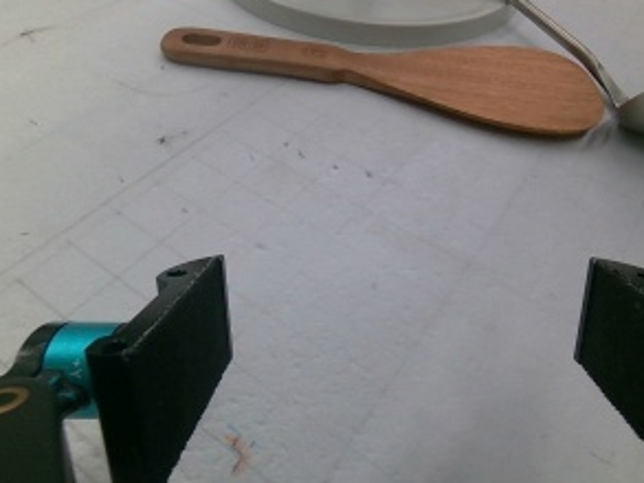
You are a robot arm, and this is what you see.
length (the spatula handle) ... 91mm.
